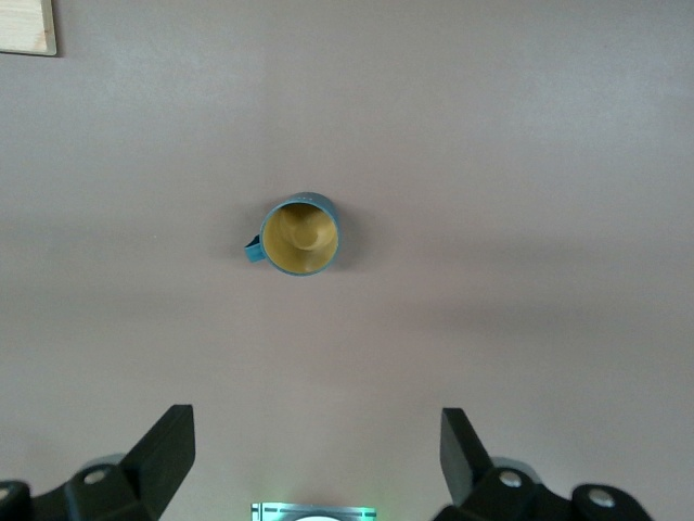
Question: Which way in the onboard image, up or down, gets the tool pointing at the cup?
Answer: Up.

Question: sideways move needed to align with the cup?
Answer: 52 mm to the left.

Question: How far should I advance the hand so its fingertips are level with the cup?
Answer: ~380 mm.

